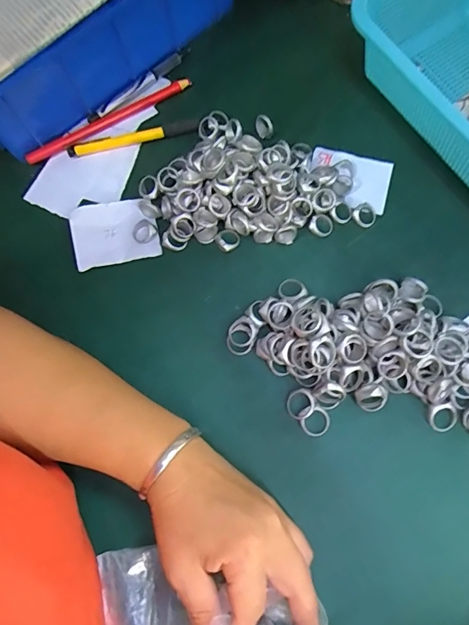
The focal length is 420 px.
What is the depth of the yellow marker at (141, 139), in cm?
39.0
